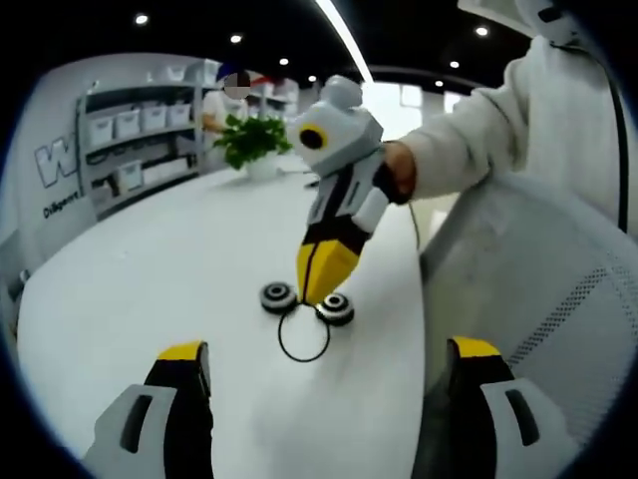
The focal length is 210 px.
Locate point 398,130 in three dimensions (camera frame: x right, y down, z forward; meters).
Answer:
(1.739, -2.746, 4.316)

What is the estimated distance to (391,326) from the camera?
21.1 cm

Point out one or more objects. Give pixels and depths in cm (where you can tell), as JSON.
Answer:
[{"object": "grey mesh chair", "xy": [538, 289]}, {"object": "ring", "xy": [302, 360]}, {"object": "plant", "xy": [251, 138], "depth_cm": 72.8}]

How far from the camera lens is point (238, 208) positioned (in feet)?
1.797

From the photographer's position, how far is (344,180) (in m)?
0.189

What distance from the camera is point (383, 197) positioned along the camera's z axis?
15.5 cm

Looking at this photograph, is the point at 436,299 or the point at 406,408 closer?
the point at 406,408

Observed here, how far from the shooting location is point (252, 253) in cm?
33.9

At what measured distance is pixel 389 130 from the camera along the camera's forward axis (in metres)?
4.366

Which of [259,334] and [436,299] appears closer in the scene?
[259,334]

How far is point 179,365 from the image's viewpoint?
2.57 inches

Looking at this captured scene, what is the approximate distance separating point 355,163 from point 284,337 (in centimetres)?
18.1

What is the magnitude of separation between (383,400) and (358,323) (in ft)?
0.299

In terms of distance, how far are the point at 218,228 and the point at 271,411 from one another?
40.1 cm

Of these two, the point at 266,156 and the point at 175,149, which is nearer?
the point at 266,156

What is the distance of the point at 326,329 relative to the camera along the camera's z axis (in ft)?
0.686

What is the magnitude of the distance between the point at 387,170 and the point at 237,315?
0.709 feet

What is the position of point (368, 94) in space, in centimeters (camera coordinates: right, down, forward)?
(105.3, -368.8, 415.6)
